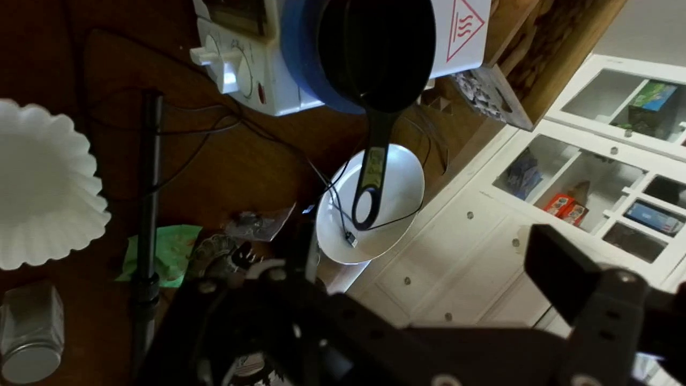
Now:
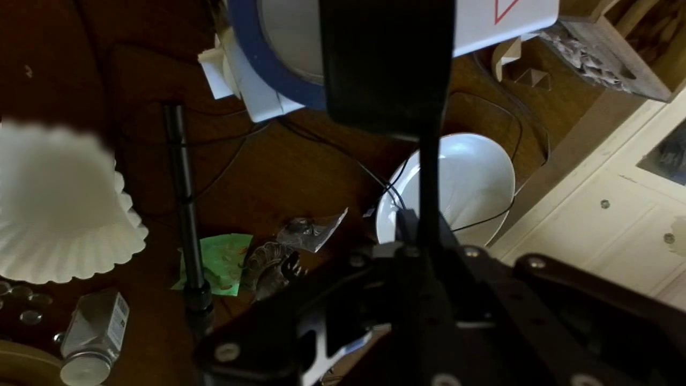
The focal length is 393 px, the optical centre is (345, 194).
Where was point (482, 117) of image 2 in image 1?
[402, 132]
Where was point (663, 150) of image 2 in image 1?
[509, 173]
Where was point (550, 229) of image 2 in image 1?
[428, 236]
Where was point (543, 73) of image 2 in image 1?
[448, 101]
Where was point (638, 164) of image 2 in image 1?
[493, 183]
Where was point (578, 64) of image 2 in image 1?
[471, 97]
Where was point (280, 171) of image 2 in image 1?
[235, 166]
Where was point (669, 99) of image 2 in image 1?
[531, 129]
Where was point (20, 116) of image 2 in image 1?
out of view
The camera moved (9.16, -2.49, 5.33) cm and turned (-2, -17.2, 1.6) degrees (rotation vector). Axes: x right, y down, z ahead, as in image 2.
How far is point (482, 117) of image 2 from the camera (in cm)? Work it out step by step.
In image 1: (402, 132)
Lens distortion: small
With the camera's turn undone = (402, 132) rotated by (2, 17.2, -1.6) degrees = (531, 108)
Disparity in x = 531 - 482 = 49 px
Pixels from centre = 531 - 345 = 186 px
Depth = (focal length · move right - pixels from centre · move ahead) / disparity = (393 · 9.16 - 186 · 5.33) / 49 = (3599.88 - 991.38) / 49 = 2608.5 / 49 = 53.2 cm
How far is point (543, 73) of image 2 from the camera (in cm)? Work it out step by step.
In image 1: (448, 101)
Lens distortion: small
With the camera's turn undone = (448, 101) rotated by (2, 17.2, -1.6) degrees = (588, 67)
Disparity in x = 588 - 543 = 45 px
Pixels from centre = 588 - 345 = 243 px
Depth = (focal length · move right - pixels from centre · move ahead) / disparity = (393 · 9.16 - 243 · 5.33) / 45 = (3599.88 - 1295.19) / 45 = 2304.69 / 45 = 51.2 cm
